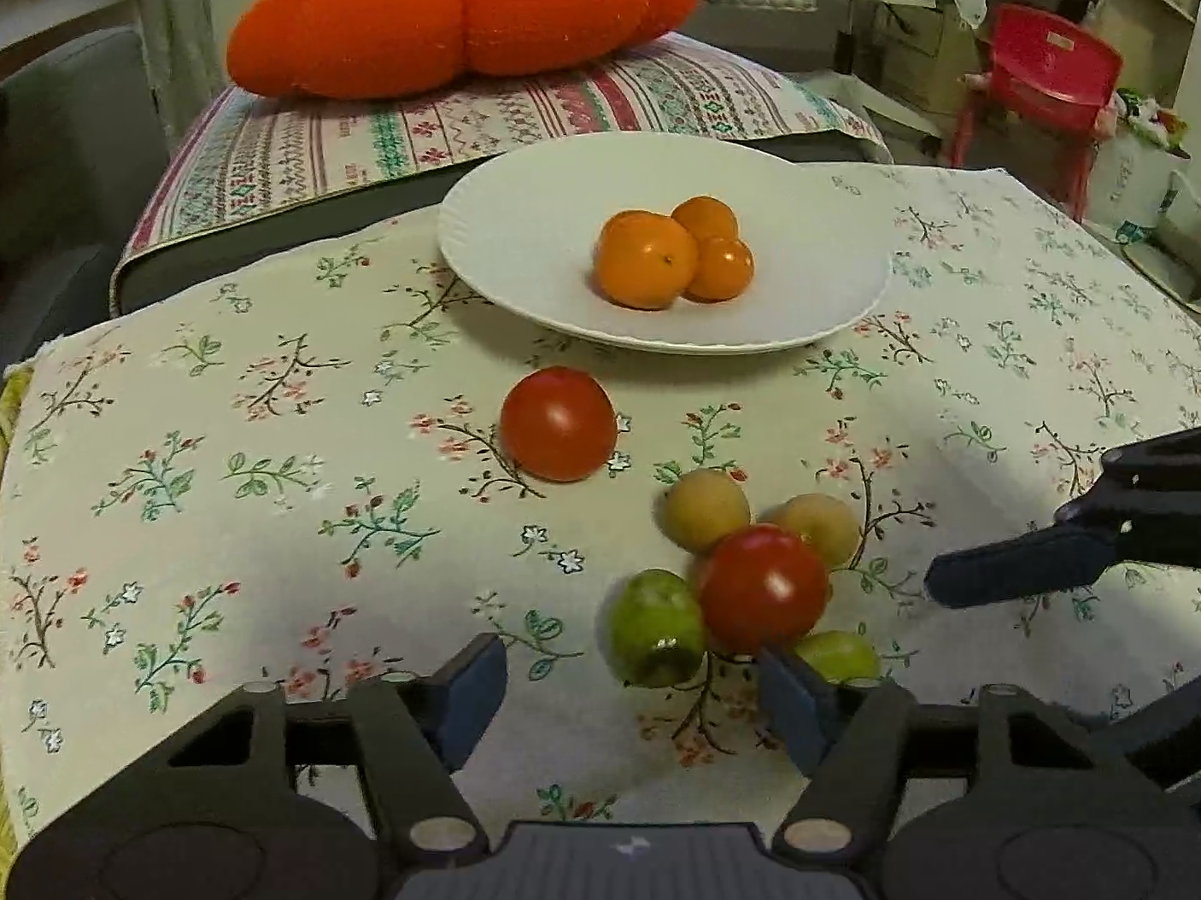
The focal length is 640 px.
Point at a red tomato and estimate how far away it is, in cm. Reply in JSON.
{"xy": [557, 425], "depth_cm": 21.0}
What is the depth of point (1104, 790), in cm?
5.5
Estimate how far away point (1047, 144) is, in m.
1.232
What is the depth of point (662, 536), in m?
0.213
